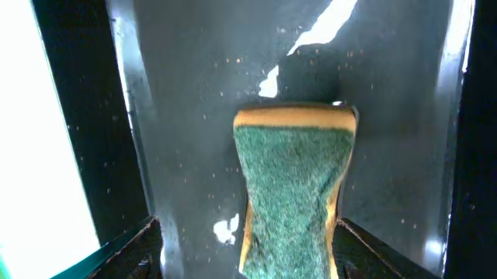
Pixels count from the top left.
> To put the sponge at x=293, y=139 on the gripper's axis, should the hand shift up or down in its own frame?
up
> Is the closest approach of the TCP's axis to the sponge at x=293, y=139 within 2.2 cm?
no
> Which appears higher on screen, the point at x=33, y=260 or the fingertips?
the fingertips
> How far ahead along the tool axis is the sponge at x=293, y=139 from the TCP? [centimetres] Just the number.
2.5
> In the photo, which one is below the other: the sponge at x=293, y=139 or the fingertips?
the fingertips
